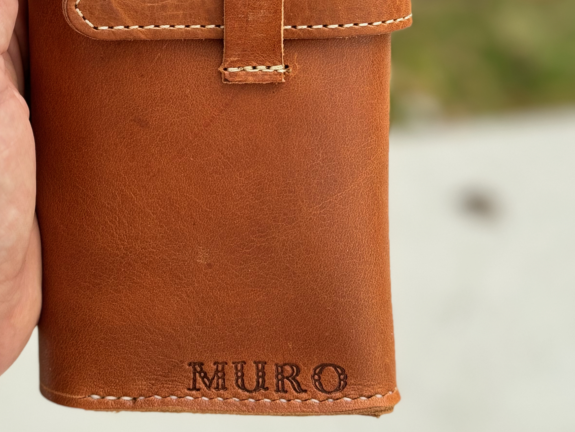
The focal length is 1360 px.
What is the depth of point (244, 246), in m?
0.462
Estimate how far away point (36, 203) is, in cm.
48.0
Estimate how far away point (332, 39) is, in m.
0.459
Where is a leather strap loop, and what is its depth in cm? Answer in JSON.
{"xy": [204, 4], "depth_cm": 45.1}
